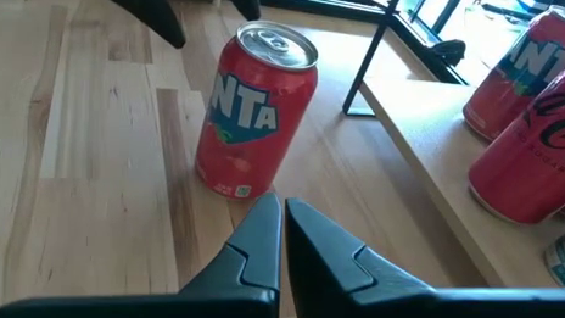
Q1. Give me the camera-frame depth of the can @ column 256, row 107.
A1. 0.247 metres

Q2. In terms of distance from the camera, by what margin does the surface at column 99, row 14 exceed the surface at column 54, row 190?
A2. 0.171 metres

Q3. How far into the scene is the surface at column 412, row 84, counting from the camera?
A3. 0.443 metres

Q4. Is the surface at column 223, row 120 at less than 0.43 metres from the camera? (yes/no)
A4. yes

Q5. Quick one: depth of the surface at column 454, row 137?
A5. 0.391 metres

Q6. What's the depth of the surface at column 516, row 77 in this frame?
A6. 0.363 metres

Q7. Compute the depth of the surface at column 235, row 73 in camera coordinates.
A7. 0.238 metres

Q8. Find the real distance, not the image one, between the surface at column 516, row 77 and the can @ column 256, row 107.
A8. 0.256 metres

